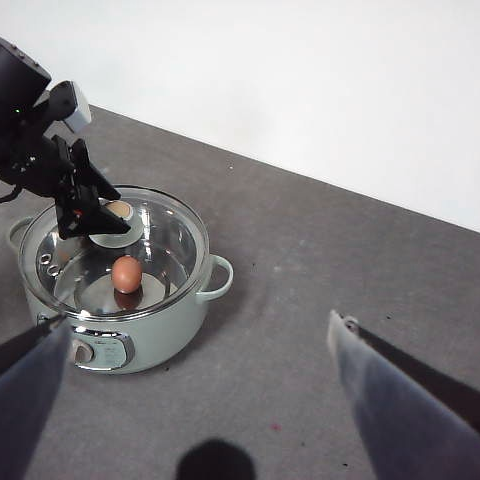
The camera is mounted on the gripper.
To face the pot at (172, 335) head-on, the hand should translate 46 mm left and 242 mm down.
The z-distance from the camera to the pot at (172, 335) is 558 mm.
